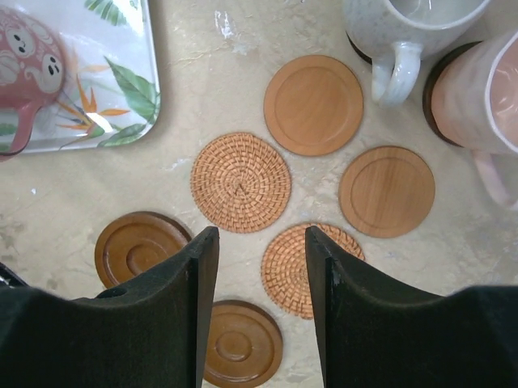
vertically in the picture, does the woven coaster located at (239,175) go down or up to reach the speckled off-white ceramic mug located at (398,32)? Return JSON.
Answer: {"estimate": "up"}
From the camera's point of view, does the speckled off-white ceramic mug need to move closer or farther to get to the woven coaster located at (239,175)? Return JSON.
Answer: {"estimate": "farther"}
Can you confirm whether the woven coaster located at (239,175) is wider than 4 centimeters? Return JSON.
Answer: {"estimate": true}
Judging by the photo, is the woven coaster located at (239,175) more to the left or more to the right than the speckled off-white ceramic mug? Return JSON.
Answer: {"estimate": "left"}
